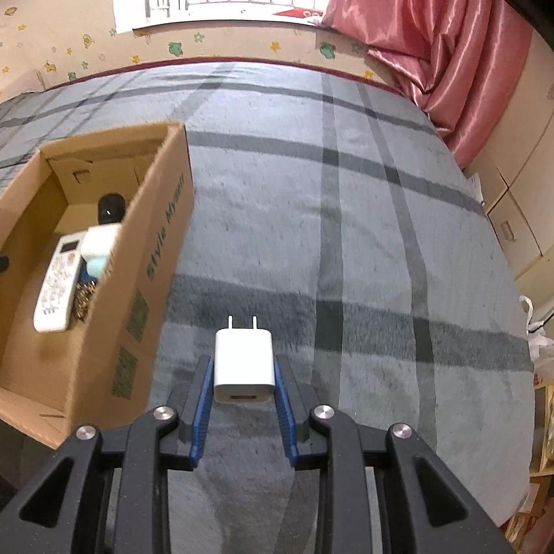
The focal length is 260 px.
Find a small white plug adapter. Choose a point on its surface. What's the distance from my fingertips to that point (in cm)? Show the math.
Where the fingertips would meet: at (245, 367), depth: about 12.9 cm
Small white plug adapter: at (244, 356), depth: about 11.5 cm
Forward = object depth - fingertip depth = 11.5 - 12.9 = -1.4 cm
Right of the fingertips: about -0.1 cm
Down from the fingertips: about -0.9 cm
Distance = sqrt(forward^2 + right^2 + down^2) = sqrt((-1.4)^2 + (-0.1)^2 + (-0.9)^2) = 1.7 cm
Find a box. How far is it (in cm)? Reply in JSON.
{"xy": [47, 383], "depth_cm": 20.8}
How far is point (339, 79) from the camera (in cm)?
57.9
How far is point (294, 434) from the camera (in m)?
0.072
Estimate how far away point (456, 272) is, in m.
0.275
